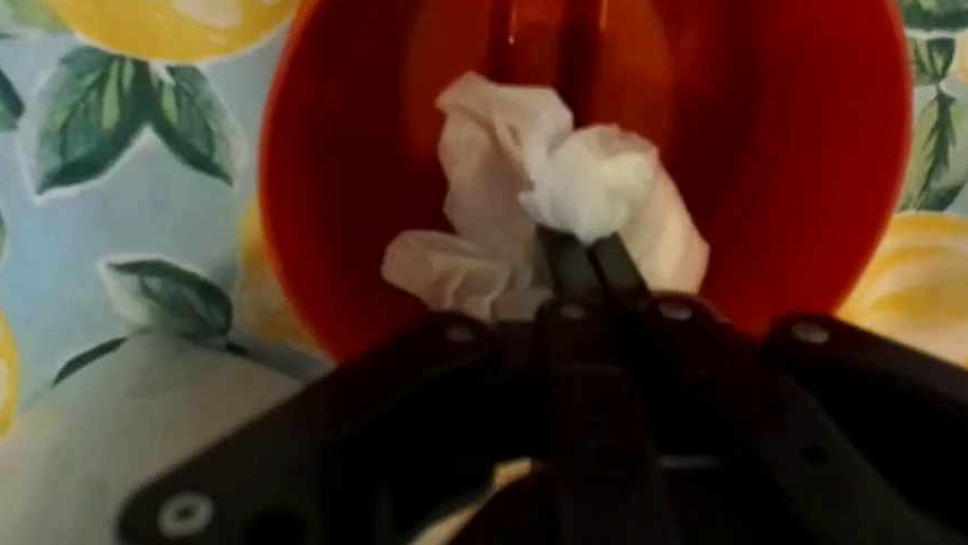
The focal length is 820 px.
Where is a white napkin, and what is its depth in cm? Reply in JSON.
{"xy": [581, 182], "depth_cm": 16.0}
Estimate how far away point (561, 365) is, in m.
0.11
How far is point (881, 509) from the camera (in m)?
0.08
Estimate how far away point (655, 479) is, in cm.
8.4
